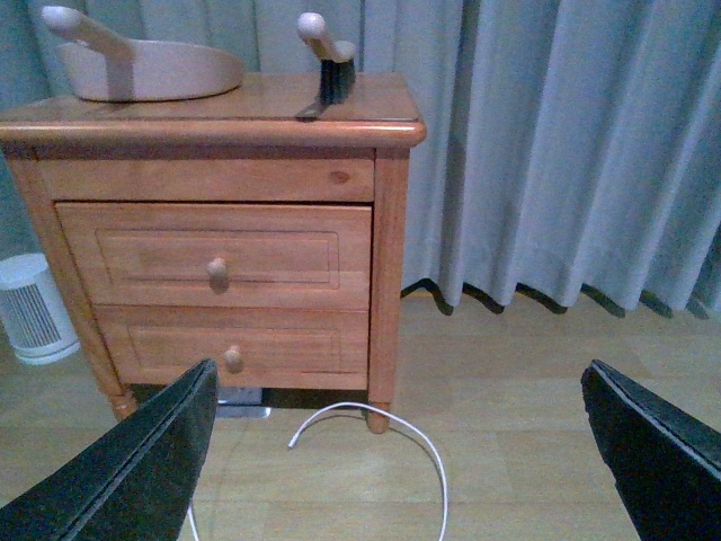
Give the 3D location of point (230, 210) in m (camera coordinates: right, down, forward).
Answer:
(-0.146, -0.073, 0.507)

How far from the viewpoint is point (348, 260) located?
544mm

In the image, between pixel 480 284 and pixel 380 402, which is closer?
pixel 380 402

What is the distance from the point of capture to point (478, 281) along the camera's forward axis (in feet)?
3.310

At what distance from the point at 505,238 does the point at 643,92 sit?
0.341 metres

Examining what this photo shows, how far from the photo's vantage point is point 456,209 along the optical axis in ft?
2.857

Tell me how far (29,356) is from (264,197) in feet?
2.283

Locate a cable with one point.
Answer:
(358, 405)

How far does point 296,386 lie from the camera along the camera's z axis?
2.164 feet

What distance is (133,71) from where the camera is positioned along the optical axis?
0.513 metres

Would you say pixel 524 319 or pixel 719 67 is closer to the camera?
pixel 719 67

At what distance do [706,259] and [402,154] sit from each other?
0.846 metres

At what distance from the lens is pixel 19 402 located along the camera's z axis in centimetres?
78.8

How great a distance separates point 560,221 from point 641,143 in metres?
0.193

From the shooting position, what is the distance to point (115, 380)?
2.139ft

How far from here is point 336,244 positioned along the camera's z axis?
52.8cm

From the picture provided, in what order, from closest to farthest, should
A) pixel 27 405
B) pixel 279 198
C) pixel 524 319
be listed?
1. pixel 279 198
2. pixel 27 405
3. pixel 524 319

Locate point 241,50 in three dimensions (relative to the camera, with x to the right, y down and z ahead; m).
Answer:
(-0.196, -0.374, 0.741)
